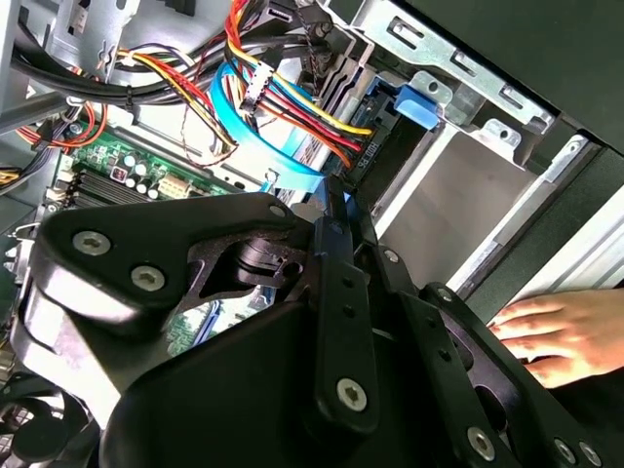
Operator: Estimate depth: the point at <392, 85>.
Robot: About 5.8 inches.
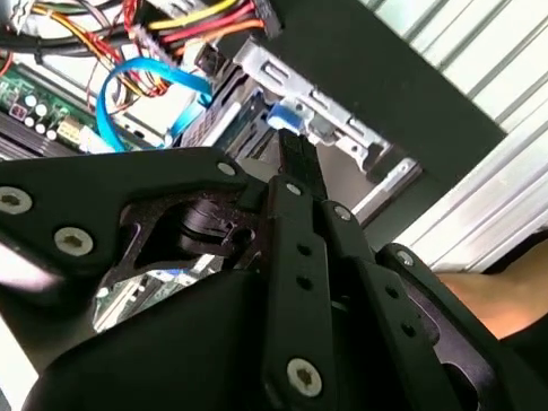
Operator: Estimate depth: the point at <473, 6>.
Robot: About 13.5 inches.
